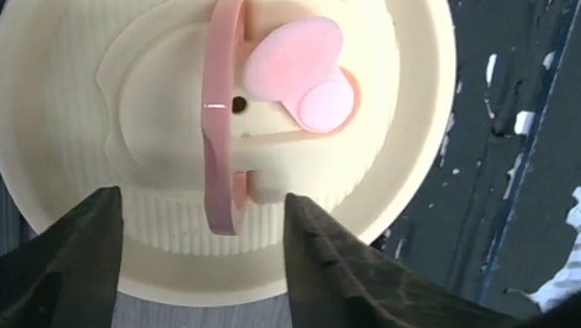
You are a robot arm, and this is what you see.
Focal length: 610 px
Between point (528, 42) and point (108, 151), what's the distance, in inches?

Estimated: 7.7 in.

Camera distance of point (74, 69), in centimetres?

About 13.5 cm.

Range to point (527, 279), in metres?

I'd estimate 0.327 m.

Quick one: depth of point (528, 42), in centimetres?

Close to 26.7 cm.

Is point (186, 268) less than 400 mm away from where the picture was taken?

Yes.

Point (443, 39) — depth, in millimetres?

It's 154 mm away.

